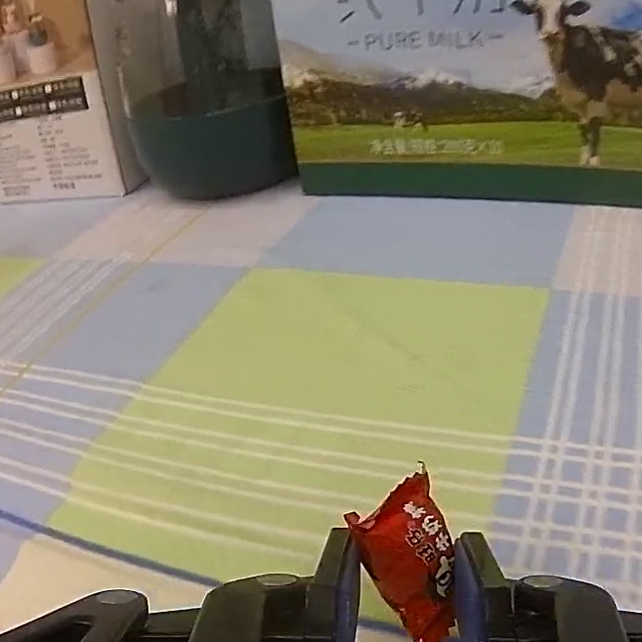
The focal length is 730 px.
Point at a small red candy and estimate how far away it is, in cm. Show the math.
Position in the image: (405, 542)
Endpoints: (386, 497), (444, 638)
Span in the image = sqrt((444 - 386)**2 + (638 - 497)**2) = 152 px
Real span ~ 3.1 cm
Distance = focal length * real span / span in the image = 730 * 3.1 / 152 = 14.9 cm
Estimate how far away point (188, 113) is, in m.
0.41
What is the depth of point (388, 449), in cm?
24.0
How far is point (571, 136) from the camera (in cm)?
35.9
